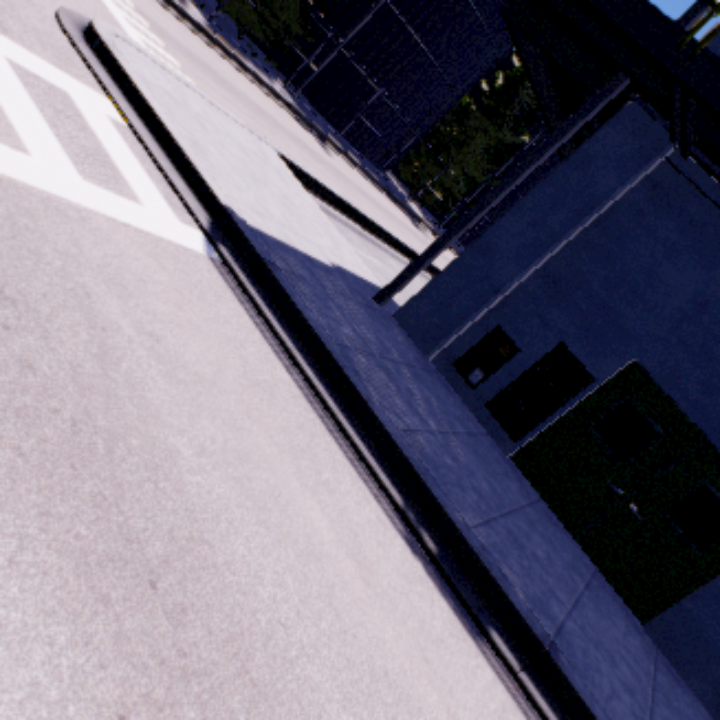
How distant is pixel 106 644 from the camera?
301cm

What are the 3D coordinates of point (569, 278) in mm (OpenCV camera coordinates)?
(3219, -1266, 11059)

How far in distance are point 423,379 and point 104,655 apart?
7.73 metres

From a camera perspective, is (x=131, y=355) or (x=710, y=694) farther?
(x=710, y=694)

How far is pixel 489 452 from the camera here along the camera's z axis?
1043 centimetres

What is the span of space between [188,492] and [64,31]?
25.4 ft

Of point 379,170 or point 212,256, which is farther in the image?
point 379,170

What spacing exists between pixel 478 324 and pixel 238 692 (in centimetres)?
878

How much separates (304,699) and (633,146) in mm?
9581

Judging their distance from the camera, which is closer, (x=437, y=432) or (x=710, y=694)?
(x=437, y=432)

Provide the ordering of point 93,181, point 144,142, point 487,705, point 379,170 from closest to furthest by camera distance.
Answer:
1. point 487,705
2. point 93,181
3. point 144,142
4. point 379,170

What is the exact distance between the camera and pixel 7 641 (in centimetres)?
265

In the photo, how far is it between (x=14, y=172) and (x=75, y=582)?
3612mm

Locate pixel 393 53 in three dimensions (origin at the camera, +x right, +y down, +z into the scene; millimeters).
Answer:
(1608, -15693, 36091)

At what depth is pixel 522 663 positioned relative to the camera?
634 cm

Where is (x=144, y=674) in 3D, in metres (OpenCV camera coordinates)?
(-0.95, 1.37, 3.05)

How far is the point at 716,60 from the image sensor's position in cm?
770

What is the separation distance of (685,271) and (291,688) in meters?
8.91

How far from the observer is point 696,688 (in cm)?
983

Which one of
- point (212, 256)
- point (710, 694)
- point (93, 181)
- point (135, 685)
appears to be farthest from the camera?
point (710, 694)

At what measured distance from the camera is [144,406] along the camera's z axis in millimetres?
4526

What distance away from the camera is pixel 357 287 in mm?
11341

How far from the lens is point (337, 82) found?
119ft
